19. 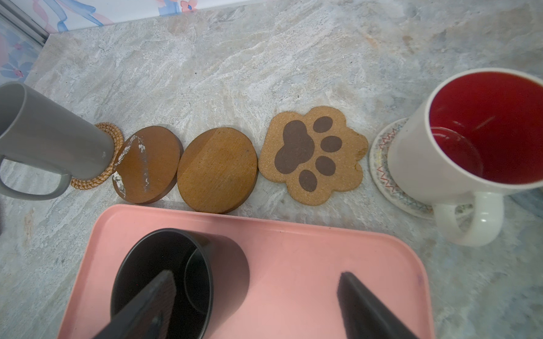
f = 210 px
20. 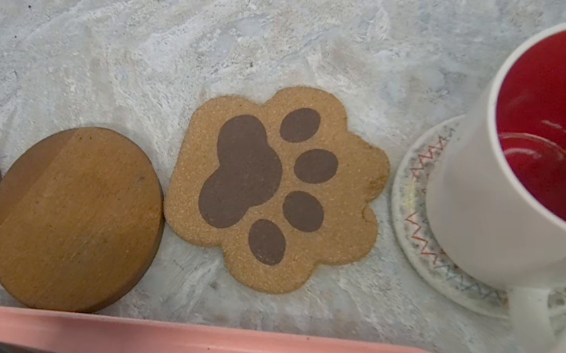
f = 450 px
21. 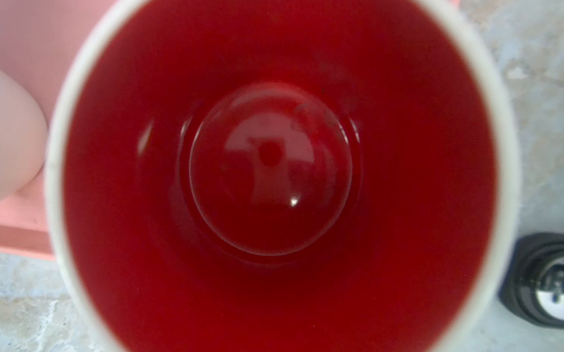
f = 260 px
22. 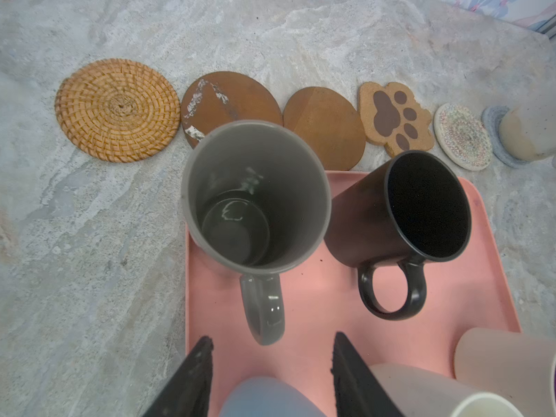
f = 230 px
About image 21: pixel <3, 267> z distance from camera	12.7 cm.
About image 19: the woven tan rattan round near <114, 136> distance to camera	31.0 cm.
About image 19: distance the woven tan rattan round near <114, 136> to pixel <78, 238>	14.9 cm.
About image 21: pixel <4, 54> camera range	11.3 cm.
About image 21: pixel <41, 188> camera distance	12.1 cm.
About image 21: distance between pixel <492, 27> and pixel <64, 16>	20.1 cm.
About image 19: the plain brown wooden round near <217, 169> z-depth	25.6 cm.
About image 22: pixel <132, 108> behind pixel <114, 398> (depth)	5.8 cm.
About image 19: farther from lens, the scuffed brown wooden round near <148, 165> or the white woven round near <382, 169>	The scuffed brown wooden round.
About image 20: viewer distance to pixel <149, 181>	25.7 cm.
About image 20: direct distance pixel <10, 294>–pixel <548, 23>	34.6 cm.
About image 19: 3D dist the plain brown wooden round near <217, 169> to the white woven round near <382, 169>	18.9 cm.
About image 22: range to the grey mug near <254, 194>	21.7 cm.
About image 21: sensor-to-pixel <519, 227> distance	13.8 cm.
